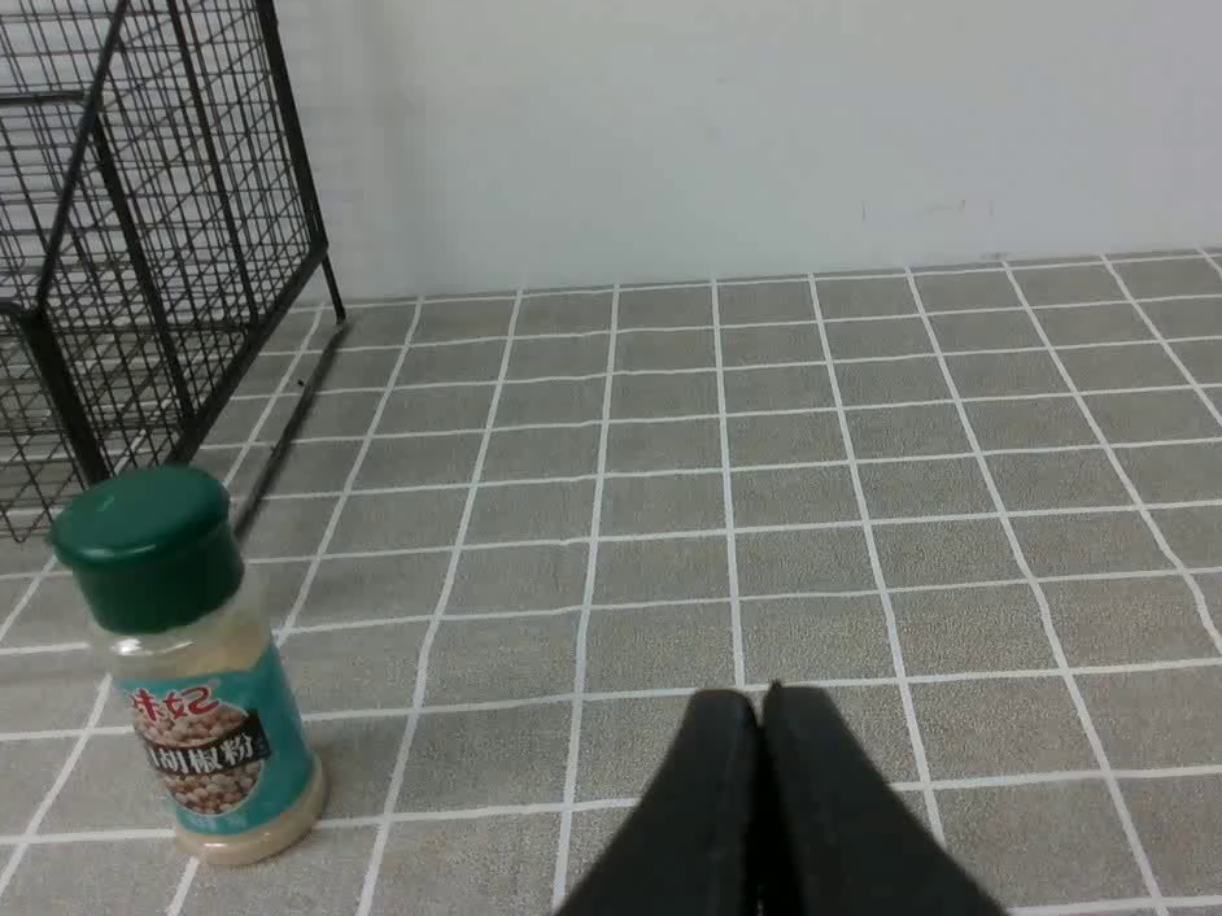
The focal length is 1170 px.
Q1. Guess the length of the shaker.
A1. about 10.4 centimetres

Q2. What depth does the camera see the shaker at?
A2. about 26.6 centimetres

